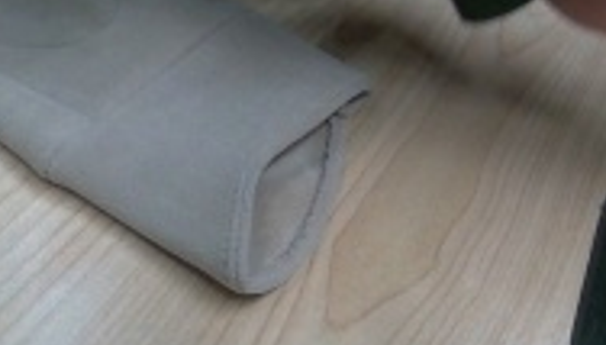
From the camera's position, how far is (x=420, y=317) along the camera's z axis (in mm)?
161

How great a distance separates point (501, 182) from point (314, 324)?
0.074 m

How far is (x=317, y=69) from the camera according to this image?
0.653 ft

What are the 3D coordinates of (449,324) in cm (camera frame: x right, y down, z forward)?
(3.2, 3.4, 16.2)

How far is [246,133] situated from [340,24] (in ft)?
0.261

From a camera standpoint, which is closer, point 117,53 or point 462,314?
point 462,314

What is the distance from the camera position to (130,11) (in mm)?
203

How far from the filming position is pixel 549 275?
0.588 ft

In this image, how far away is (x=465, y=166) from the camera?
0.201 metres

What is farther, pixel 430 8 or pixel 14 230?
pixel 430 8

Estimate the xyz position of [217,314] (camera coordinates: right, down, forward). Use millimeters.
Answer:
(-19, 31, 150)

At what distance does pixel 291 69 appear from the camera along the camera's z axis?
0.647ft

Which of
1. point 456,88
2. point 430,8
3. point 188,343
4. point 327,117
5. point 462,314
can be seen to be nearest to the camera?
point 188,343

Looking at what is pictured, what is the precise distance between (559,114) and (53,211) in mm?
153

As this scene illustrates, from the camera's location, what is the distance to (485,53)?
9.56 inches

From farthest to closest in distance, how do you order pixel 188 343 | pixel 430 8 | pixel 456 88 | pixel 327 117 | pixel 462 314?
pixel 430 8 → pixel 456 88 → pixel 327 117 → pixel 462 314 → pixel 188 343

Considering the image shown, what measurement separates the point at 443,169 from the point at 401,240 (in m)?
0.031

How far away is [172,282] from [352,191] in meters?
0.056

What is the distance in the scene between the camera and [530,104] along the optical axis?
0.227m

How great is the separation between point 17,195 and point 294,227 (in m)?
0.067

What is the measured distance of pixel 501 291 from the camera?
0.172m

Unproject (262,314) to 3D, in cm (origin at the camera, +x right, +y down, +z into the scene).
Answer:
(-0.9, 3.1, 15.2)

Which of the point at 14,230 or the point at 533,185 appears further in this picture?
the point at 533,185
